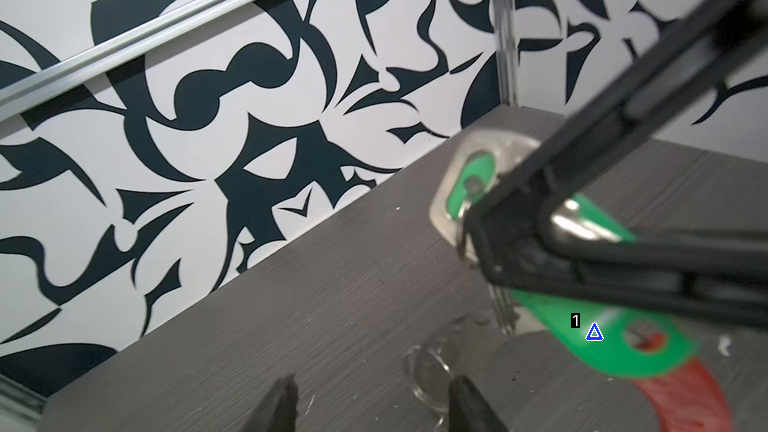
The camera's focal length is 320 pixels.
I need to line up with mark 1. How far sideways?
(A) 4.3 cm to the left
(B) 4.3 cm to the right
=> B
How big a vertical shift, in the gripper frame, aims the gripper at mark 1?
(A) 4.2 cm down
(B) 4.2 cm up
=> B
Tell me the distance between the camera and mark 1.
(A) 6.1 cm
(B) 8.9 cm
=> A
